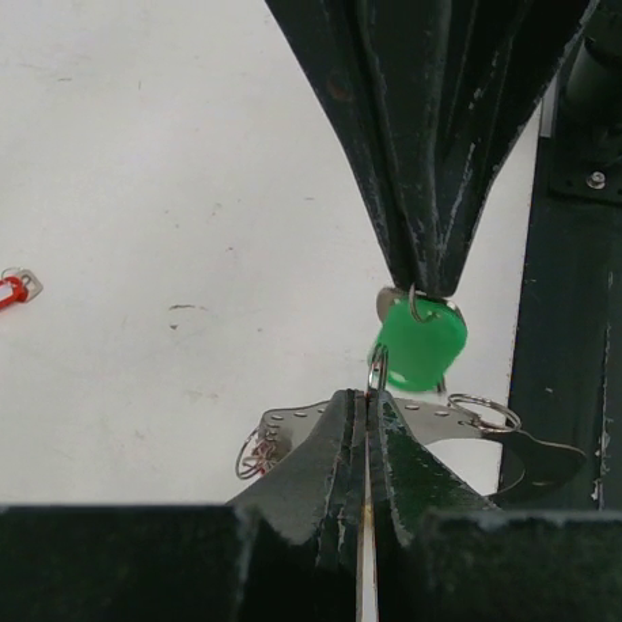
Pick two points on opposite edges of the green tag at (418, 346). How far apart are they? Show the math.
Physical size ~ 2.2 cm
Endpoints: (381, 323), (450, 365)
Size in pixels = sqrt((450 - 381)**2 + (365 - 323)**2) = 81 px
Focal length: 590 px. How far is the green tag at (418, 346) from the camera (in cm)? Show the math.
Distance from the camera = focal length * physical size / size in pixels = 590 * 2.2 / 81 = 16.0 cm
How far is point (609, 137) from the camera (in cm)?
46.8
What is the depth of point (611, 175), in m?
0.46
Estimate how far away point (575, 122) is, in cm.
47.5
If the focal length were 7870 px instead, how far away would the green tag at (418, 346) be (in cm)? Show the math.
Distance from the camera = focal length * physical size / size in pixels = 7870 * 2.2 / 81 = 213.8 cm
